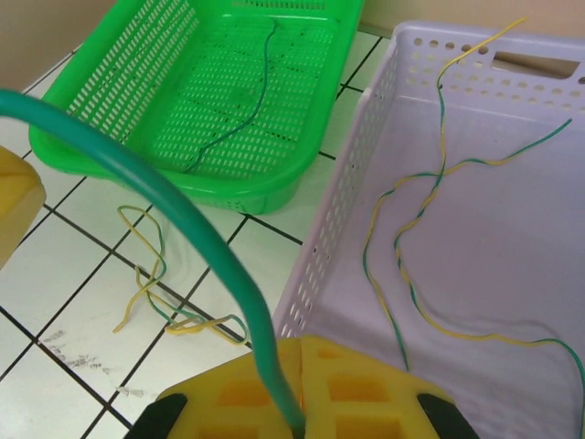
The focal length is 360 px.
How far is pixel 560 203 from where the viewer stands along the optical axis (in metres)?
0.319

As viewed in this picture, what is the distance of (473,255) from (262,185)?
19.1 centimetres

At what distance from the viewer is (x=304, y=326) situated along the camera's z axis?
28.2cm

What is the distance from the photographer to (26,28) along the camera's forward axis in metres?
0.529

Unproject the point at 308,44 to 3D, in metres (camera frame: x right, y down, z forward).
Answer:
(0.021, -0.231, 0.463)

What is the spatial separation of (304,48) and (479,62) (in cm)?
21.2

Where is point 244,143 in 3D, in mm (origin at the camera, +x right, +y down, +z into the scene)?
(-52, -88, 396)

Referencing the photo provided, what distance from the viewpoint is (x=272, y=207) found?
337mm

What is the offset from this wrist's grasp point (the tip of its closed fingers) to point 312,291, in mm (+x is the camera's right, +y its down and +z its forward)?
(13, 17, 182)

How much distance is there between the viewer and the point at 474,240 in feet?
1.027

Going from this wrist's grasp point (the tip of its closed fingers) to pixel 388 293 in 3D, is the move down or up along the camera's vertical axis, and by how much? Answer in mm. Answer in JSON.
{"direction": "down", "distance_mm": 24}

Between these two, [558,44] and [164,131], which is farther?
[164,131]

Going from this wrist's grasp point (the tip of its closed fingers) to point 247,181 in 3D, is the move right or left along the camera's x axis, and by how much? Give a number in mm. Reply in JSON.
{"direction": "left", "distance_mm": 34}

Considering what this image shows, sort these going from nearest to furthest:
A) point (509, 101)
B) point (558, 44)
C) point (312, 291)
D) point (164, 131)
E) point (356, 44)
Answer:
point (312, 291), point (558, 44), point (509, 101), point (164, 131), point (356, 44)

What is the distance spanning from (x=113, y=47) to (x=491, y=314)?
44.2 centimetres

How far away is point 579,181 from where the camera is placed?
32.6 centimetres

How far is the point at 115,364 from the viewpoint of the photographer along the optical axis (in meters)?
0.304

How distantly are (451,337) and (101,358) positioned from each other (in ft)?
0.954

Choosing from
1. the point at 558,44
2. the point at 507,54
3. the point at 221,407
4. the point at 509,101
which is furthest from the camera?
the point at 509,101

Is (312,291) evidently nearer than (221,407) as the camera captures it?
No

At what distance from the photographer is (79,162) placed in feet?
0.942

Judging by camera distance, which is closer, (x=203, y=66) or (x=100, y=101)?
(x=100, y=101)

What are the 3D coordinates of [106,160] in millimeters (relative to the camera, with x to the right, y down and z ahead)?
(-23, -8, 44)

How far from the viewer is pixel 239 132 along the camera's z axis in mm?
406

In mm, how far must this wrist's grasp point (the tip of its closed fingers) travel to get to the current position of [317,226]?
161

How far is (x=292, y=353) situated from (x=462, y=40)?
1.164ft

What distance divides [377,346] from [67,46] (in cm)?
61.7
